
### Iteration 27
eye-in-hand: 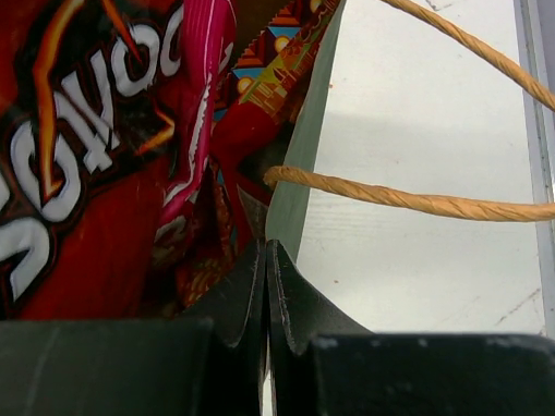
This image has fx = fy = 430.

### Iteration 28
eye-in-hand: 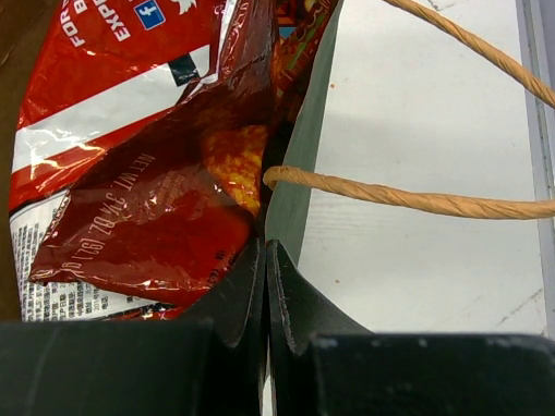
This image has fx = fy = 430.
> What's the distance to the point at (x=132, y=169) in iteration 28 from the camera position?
13.0 centimeters
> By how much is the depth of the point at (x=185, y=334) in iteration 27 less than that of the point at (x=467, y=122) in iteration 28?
38.9 centimeters

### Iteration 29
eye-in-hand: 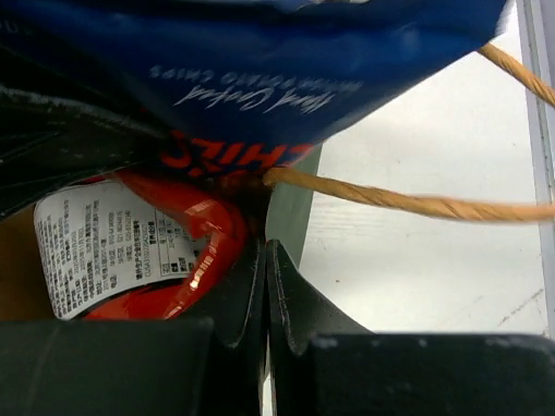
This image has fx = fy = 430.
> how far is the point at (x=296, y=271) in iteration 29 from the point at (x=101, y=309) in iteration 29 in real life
6.5 centimeters
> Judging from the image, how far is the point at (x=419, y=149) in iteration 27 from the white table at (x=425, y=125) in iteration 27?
2.6 centimeters
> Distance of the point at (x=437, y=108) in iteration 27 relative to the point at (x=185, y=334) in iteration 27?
43.9 centimeters
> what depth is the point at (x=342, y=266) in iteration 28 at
39.9 centimeters
